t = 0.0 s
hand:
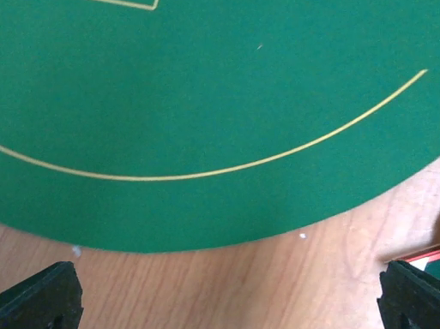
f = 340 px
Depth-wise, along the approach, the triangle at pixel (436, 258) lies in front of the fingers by 5 cm.
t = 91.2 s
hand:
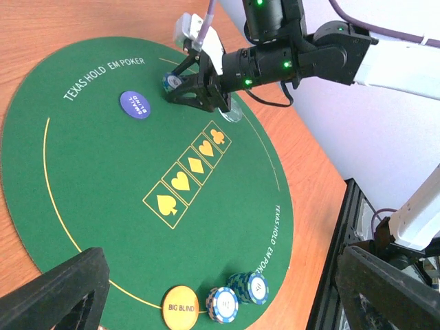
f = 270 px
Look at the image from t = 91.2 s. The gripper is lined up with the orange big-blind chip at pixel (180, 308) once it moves 5 cm left and 21 cm down.
